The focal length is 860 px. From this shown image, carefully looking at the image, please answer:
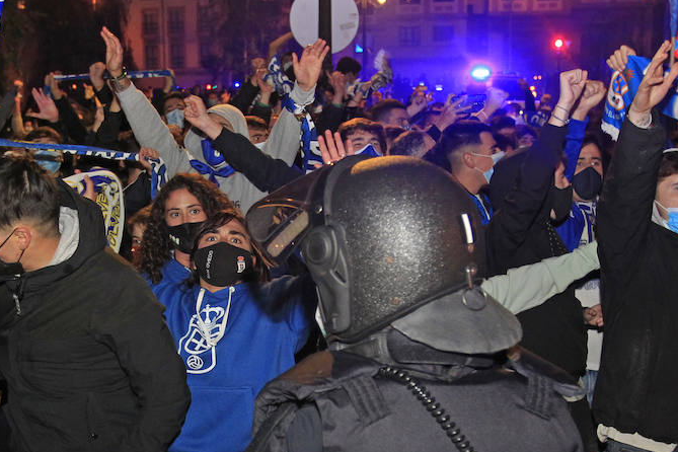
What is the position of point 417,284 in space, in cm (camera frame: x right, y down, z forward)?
(17, 13, 195)

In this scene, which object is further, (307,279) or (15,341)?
(15,341)

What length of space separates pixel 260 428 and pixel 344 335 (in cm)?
29

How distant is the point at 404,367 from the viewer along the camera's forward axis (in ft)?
6.43

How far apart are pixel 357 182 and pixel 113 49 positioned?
351 cm

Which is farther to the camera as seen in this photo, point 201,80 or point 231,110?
point 201,80

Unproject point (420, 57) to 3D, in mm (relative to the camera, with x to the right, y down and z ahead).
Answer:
(6703, -14161, 75722)

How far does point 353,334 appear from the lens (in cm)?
199

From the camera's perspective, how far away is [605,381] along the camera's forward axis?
379 centimetres

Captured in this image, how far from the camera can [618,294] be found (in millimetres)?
3715

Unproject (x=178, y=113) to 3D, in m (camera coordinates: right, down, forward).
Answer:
(-1.52, -1.06, 8.18)

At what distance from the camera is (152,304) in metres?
3.17

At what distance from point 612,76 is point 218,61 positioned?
59.6 metres

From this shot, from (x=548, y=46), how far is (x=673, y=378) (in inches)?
2880

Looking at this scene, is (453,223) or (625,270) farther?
(625,270)

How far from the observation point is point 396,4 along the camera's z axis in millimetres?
76253

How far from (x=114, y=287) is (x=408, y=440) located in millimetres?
1620

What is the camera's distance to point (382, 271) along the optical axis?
6.40 feet

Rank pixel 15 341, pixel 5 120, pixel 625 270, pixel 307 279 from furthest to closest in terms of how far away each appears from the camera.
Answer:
pixel 5 120
pixel 625 270
pixel 15 341
pixel 307 279

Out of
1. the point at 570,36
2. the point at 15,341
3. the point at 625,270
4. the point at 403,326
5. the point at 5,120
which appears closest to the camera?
the point at 403,326

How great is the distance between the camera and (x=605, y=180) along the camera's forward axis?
3507mm

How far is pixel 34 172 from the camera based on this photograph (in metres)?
3.03

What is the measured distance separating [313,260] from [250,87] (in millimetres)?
7634
